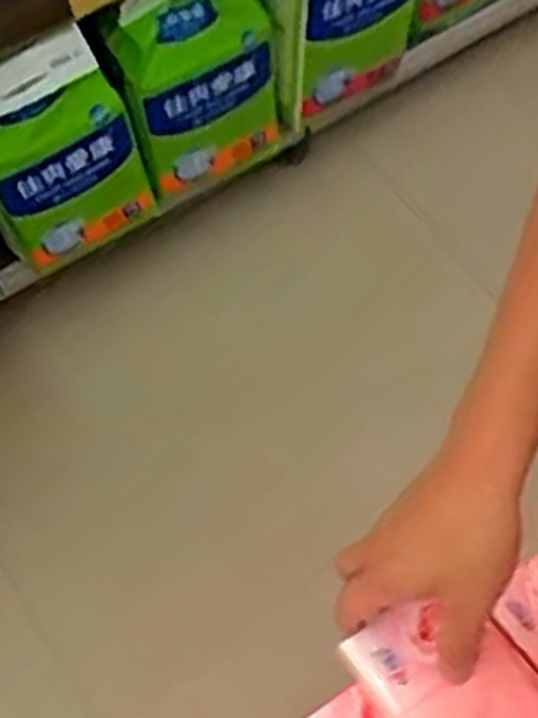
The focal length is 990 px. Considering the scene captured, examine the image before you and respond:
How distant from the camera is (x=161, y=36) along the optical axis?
4.044 feet

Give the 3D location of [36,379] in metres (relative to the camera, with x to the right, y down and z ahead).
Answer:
(-0.315, 0.031, 1.346)

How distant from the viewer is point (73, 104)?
118.7 centimetres

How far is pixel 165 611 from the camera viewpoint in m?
1.361

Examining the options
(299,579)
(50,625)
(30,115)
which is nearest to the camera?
(30,115)

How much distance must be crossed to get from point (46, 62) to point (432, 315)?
2.186ft

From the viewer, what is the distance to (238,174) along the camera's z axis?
1.458m

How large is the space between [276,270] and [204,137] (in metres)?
0.239

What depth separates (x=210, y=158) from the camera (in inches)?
53.68

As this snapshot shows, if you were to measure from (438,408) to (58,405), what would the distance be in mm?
570

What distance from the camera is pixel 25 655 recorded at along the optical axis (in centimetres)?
126.8

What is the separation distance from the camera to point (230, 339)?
146.4 centimetres

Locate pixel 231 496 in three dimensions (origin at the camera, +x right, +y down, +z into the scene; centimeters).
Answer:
(-5.5, 20.3, 144.1)

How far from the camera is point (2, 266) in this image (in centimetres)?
132.6

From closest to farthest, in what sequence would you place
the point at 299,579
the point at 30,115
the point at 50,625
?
the point at 30,115 < the point at 50,625 < the point at 299,579

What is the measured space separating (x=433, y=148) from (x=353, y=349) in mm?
320

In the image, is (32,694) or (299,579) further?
(299,579)

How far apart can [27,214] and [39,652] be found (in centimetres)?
56.2

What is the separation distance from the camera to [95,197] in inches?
50.22

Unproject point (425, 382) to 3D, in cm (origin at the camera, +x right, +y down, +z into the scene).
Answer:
(23.7, 4.0, 151.9)

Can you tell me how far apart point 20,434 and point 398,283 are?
59.8 centimetres

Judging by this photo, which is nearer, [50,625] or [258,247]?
[50,625]
